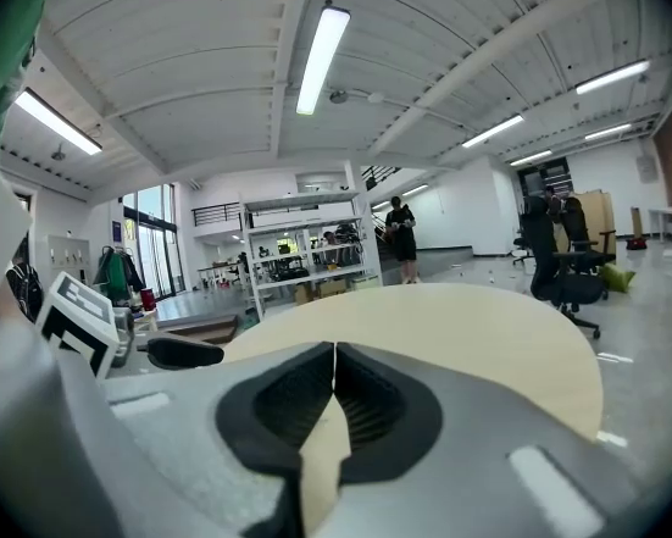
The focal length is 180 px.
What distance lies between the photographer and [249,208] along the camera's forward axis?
100.05 inches

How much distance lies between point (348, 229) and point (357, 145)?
6.015ft

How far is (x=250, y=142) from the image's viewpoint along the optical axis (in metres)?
2.347

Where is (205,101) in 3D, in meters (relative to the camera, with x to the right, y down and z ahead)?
(-1.493, -1.834, 1.291)

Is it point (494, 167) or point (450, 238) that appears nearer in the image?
point (494, 167)

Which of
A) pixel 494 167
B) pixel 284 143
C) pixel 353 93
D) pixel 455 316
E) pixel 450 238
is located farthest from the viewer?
pixel 450 238

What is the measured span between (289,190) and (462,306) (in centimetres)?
526.3

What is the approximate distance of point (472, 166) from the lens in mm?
3813

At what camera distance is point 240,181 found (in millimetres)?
4453

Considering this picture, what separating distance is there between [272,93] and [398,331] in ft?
8.433

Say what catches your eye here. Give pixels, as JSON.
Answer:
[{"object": "white ceiling", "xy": [187, 50]}]

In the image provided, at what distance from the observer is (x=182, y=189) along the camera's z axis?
4153 millimetres

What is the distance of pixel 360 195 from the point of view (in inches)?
122.10

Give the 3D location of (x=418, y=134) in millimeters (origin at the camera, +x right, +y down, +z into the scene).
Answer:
(1624, -2575, 2805)

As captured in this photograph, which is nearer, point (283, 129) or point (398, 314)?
point (398, 314)

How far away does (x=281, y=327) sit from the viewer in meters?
0.719

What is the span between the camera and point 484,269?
3.326 meters

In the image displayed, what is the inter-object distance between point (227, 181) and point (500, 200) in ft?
24.596
